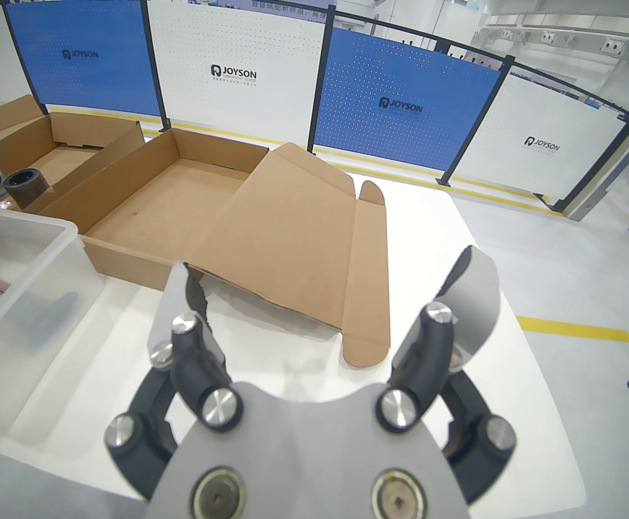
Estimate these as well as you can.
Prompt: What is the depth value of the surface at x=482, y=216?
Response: ~2.11 m

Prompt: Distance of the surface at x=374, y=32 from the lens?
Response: ~1.78 m

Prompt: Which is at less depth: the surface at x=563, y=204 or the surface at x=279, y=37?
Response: The surface at x=279, y=37

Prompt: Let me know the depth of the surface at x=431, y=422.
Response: ~0.24 m

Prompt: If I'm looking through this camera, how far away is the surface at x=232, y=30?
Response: ~1.78 m

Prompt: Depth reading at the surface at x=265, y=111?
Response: ~2.20 m

